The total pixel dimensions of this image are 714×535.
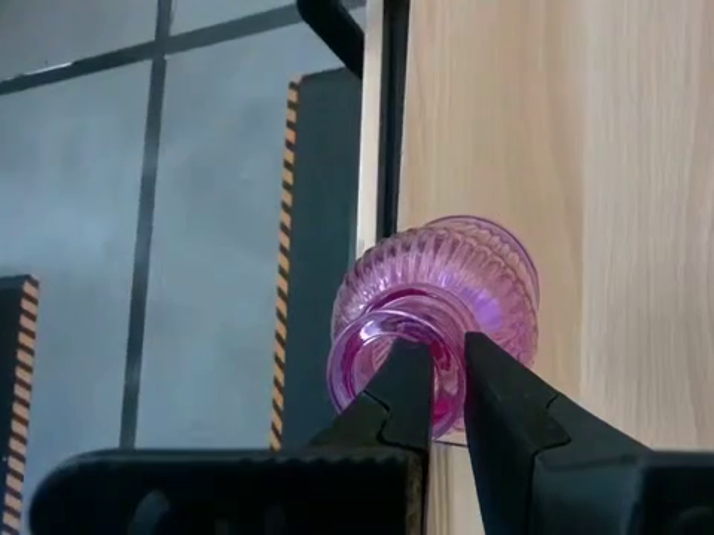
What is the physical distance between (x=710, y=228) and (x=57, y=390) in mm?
2101

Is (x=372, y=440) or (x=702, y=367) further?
(x=702, y=367)

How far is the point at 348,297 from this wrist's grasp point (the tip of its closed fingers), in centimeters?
3.3

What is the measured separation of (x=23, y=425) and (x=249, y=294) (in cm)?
111.4

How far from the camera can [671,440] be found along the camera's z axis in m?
0.220

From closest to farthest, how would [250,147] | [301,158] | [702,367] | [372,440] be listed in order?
1. [372,440]
2. [702,367]
3. [301,158]
4. [250,147]

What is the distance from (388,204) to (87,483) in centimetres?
31.1

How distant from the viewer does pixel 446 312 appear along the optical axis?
0.360 ft

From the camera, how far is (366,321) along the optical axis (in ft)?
0.358

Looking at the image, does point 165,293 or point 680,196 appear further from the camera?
point 165,293

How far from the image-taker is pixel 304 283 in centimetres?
139.5

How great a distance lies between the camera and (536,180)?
0.264 m

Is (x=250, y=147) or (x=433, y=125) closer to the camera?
(x=433, y=125)

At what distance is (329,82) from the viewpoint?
144.0 cm

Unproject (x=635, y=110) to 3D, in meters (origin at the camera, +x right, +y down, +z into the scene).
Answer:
(0.150, -0.085, 0.244)

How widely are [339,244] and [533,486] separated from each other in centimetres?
130.2

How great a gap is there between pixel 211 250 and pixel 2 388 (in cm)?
110.3

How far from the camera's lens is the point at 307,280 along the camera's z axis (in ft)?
4.563

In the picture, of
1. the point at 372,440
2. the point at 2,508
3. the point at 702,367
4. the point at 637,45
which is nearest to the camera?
the point at 372,440

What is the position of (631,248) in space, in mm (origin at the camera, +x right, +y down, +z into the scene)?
(143, -10, 237)

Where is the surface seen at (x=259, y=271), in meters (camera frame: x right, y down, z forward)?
(-0.286, 0.011, 1.482)

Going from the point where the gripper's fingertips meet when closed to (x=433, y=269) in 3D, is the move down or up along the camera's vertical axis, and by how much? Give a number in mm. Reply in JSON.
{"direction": "up", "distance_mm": 19}

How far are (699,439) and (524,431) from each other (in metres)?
0.218

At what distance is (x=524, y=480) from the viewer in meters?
0.060

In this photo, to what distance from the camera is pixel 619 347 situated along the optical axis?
235 mm

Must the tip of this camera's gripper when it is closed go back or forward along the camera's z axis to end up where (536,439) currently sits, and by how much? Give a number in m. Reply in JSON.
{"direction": "back", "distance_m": 0.049}

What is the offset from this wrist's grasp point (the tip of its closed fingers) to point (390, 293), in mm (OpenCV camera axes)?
(-13, -14, 11)
